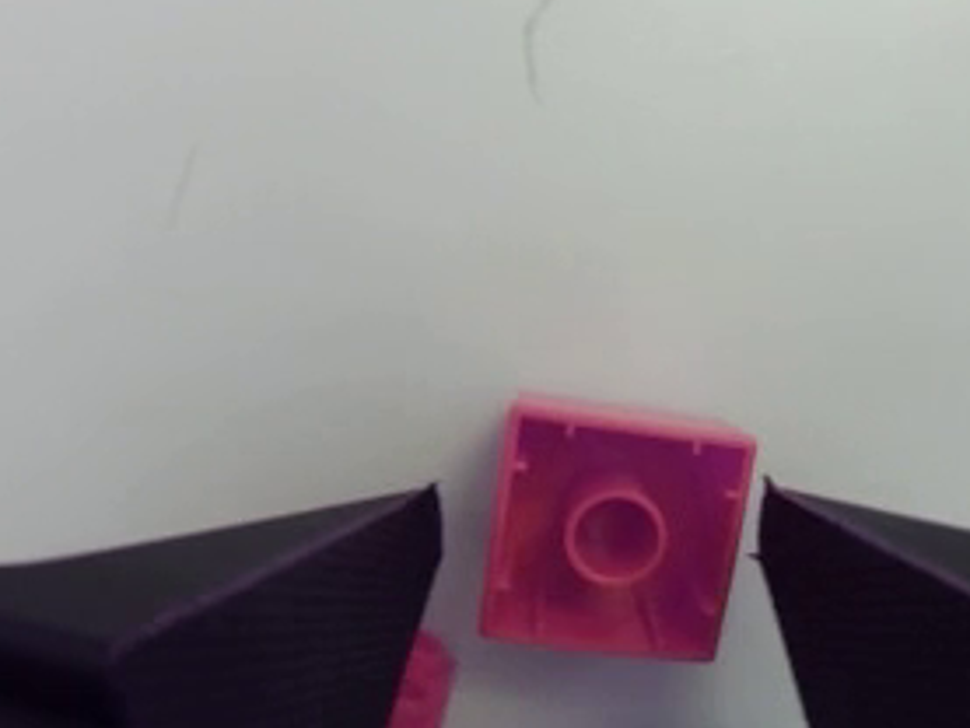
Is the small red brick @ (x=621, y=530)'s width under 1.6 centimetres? no
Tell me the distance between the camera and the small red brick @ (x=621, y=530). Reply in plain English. The camera is 10.1 centimetres from the small red brick @ (x=621, y=530).
